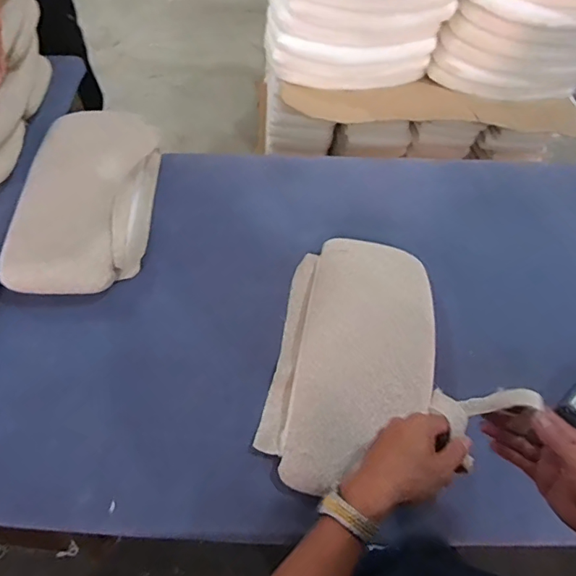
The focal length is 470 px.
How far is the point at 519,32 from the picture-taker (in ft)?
4.080

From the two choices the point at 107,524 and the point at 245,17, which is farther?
the point at 245,17

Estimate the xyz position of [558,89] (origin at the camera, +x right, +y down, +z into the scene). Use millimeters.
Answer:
(786, -578, 1359)

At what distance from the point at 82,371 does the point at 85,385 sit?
2.4 centimetres

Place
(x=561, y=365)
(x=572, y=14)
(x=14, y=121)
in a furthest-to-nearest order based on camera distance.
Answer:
1. (x=572, y=14)
2. (x=14, y=121)
3. (x=561, y=365)

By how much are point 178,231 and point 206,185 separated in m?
0.116

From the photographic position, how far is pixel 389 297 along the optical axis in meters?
0.801

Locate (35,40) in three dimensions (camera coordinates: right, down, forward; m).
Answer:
(-0.545, -0.534, 1.010)

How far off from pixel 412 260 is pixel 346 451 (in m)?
0.382

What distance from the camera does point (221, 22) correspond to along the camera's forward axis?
2.319 meters

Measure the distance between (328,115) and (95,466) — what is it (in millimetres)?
1028

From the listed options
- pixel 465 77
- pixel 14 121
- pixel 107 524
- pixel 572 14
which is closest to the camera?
pixel 107 524

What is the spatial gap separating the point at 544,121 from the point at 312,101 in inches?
25.93

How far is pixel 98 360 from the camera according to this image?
77.8cm

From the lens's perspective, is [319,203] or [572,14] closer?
[319,203]

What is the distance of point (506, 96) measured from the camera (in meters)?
1.370

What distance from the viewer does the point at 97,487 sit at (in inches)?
26.85

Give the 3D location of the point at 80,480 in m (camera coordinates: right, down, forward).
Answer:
(-0.301, 0.280, 0.679)

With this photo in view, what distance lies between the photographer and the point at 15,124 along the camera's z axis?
3.017 feet

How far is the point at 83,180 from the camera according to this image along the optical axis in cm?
92.6

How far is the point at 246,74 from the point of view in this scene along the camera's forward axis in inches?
93.82

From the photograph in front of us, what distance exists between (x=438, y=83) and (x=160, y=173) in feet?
2.901

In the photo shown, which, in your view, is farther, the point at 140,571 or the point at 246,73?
the point at 246,73
